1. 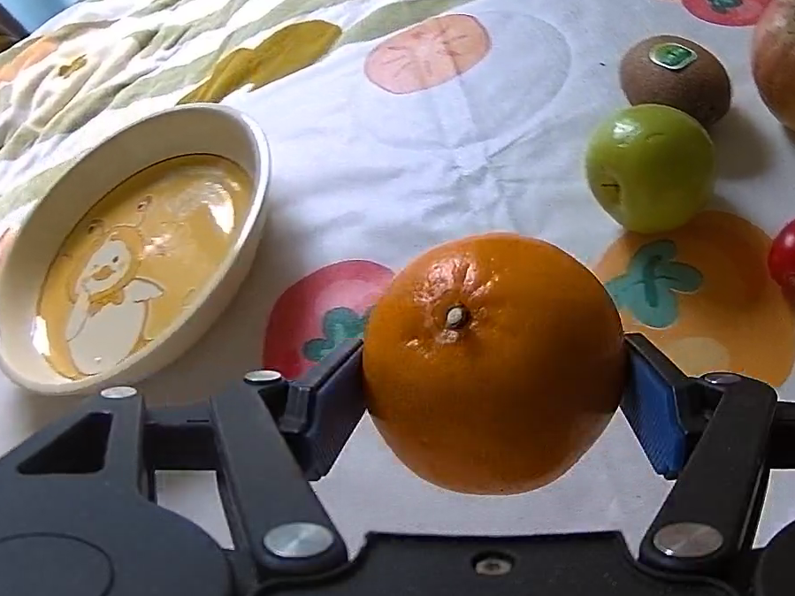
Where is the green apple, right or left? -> right
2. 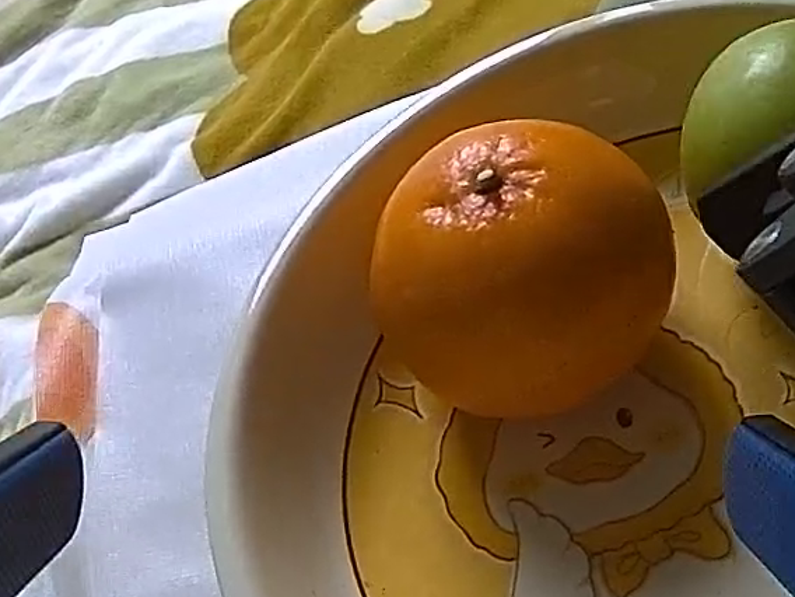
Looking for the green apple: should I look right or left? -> right
